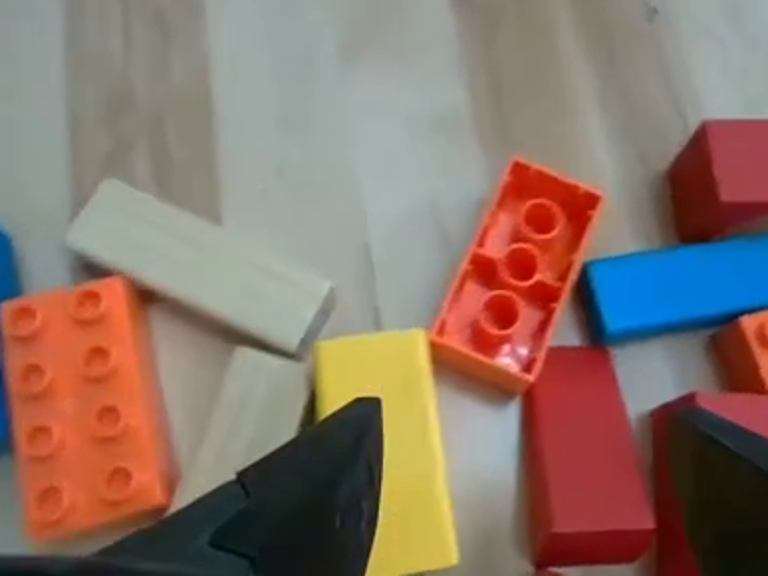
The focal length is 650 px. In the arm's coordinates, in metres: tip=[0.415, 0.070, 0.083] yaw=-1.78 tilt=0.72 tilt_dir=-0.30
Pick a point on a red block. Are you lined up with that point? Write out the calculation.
Red block: at (592, 523)
Where the gripper would land if lowered vertically: (486, 484)
Error right in the picture ≈ 0.025 m
Error up in the picture ≈ -0.012 m
Picture right, in the arm's axes = (cos(yaw), sin(yaw)) = (cos(-1.78), sin(-1.78)) = (-0.208, -0.978)
Picture up, in the arm's axes = (-sin(yaw), cos(yaw)) = (0.978, -0.208)
Move = error right · picture right + error up · picture up = 0.025 · (-0.208, -0.978) + (-0.012) · (0.978, -0.208) = (-0.017, -0.022) m
New position = tip + move = (0.415, 0.070) + (-0.017, -0.022) = (0.398, 0.048) m
Length of the move = √((-0.017)² + (-0.022)²) = 0.028 m
Lined up (within 0.02 m)? 0.028 ≥ 0.02, so no
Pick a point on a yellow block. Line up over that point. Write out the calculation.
Yellow block: at (372, 364)
Where the gripper would land if lowered vertically: (486, 484)
Error right in the picture ≈ -0.032 m
Error up in the picture ≈ 0.026 m
Picture right, in the arm's axes = (cos(yaw), sin(yaw)) = (cos(-1.78), sin(-1.78)) = (-0.208, -0.978)
Picture up, in the arm's axes = (-sin(yaw), cos(yaw)) = (0.978, -0.208)
Move = error right · picture right + error up · picture up = -0.032 · (-0.208, -0.978) + 0.026 · (0.978, -0.208) = (0.032, 0.026) m
New position = tip + move = (0.415, 0.070) + (0.032, 0.026) = (0.447, 0.096) m
Length of the move = √(0.032² + 0.026²) = 0.041 m
Lined up before moving (within 0.02 m)? 0.041 ≥ 0.02, so no
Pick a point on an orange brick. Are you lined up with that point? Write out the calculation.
Orange brick: at (86, 406)
Where the gripper would land if lowered vertically: (486, 484)
Error right in the picture ≈ -0.104 m
Error up in the picture ≈ 0.015 m
Picture right, in the arm's axes = (cos(yaw), sin(yaw)) = (cos(-1.78), sin(-1.78)) = (-0.208, -0.978)
Picture up, in the arm's axes = (-sin(yaw), cos(yaw)) = (0.978, -0.208)
Move = error right · picture right + error up · picture up = -0.104 · (-0.208, -0.978) + 0.015 · (0.978, -0.208) = (0.036, 0.099) m
New position = tip + move = (0.415, 0.070) + (0.036, 0.099) = (0.451, 0.169) m
Length of the move = √(0.036² + 0.099²) = 0.105 m
Lined up (within 0.02 m)? 0.105 ≥ 0.02, so no
